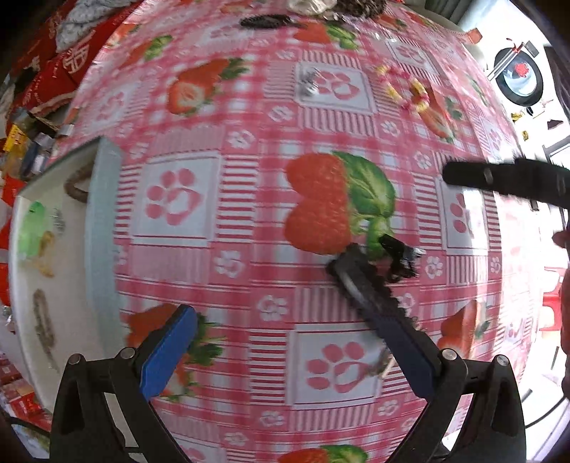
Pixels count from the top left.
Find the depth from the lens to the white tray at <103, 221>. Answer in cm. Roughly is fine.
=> 13 cm
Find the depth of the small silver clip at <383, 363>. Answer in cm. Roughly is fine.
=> 14 cm
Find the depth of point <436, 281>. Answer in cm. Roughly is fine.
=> 15 cm
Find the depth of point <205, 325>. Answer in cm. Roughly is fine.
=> 14 cm
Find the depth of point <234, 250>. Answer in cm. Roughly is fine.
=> 14 cm
